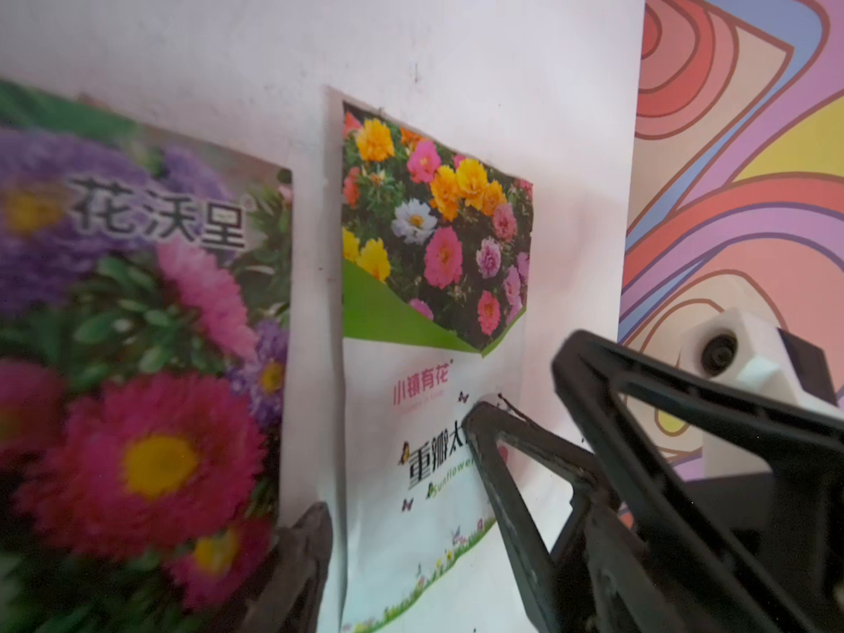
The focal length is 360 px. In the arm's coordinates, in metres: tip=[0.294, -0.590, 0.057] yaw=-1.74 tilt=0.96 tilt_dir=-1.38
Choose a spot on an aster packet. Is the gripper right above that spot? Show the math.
Aster packet: at (103, 336)
Going straight down, the gripper lands at: (372, 476)
Error right in the picture ≈ -0.055 m
Error up in the picture ≈ 0.053 m
Picture right, in the arm's axes = (cos(yaw), sin(yaw)) = (cos(-1.74), sin(-1.74)) = (-0.168, -0.986)
Picture up, in the arm's axes = (-sin(yaw), cos(yaw)) = (0.986, -0.168)
Move = error right × picture right + error up × picture up = -0.055 × (-0.168, -0.986) + 0.053 × (0.986, -0.168) = (0.061, 0.045) m
Goal = tip + move = (0.294, -0.590) + (0.061, 0.045) = (0.355, -0.545) m
Length of the move = √(0.061² + 0.045²) = 0.076 m
Lined up (within 0.02 m)? 0.076 ≥ 0.02, so no
